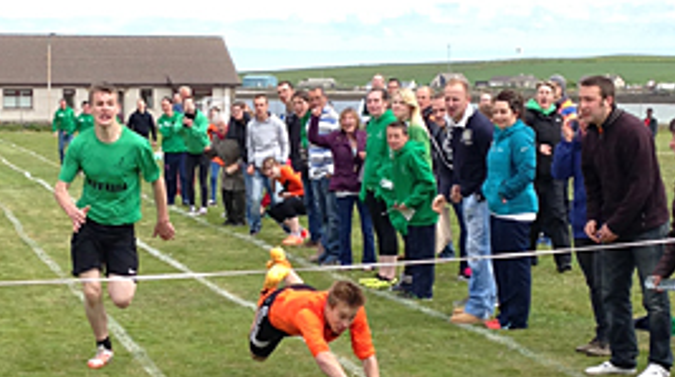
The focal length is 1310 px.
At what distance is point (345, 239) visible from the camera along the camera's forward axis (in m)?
15.3

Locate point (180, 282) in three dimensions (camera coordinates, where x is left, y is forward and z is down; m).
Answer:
(1.71, 14.14, 1.02)

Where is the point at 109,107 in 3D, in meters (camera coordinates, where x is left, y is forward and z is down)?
(1.64, 9.35, -0.58)

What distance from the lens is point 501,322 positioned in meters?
11.4

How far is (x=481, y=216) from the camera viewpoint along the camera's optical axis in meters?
11.8

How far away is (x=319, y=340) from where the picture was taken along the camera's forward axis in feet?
26.9

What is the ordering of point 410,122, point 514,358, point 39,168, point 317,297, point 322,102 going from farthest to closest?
1. point 39,168
2. point 322,102
3. point 410,122
4. point 514,358
5. point 317,297

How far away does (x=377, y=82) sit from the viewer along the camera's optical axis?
14.4 meters

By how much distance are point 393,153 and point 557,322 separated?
2280 millimetres

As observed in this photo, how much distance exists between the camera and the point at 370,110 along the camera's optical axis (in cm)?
1349

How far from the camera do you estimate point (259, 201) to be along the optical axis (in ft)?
62.2

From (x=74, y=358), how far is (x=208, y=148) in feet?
39.9

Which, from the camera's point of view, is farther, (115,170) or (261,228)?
(261,228)

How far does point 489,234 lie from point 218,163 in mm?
10608

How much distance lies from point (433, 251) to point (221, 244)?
5.36m

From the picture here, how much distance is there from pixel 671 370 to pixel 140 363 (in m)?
3.88

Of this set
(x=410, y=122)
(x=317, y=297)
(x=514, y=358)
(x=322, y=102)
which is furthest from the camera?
(x=322, y=102)

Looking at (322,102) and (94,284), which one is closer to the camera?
(94,284)

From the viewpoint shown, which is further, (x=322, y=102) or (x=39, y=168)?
(x=39, y=168)

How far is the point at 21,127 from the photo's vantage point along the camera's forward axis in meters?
70.0

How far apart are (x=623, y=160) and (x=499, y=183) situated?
6.52 ft

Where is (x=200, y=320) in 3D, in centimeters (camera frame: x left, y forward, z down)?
(122, 1159, 117)

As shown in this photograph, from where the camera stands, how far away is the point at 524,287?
1131 centimetres
